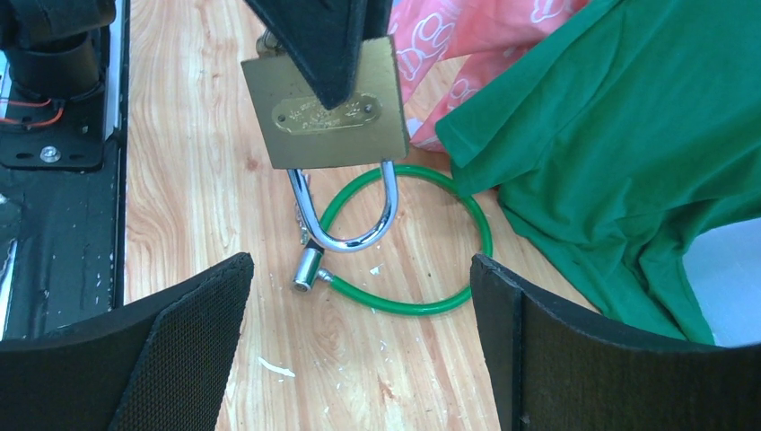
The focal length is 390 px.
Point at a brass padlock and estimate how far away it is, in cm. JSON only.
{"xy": [353, 135], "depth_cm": 16.3}
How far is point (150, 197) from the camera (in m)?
0.35
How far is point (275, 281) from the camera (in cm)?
35.9
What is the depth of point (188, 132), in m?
0.40
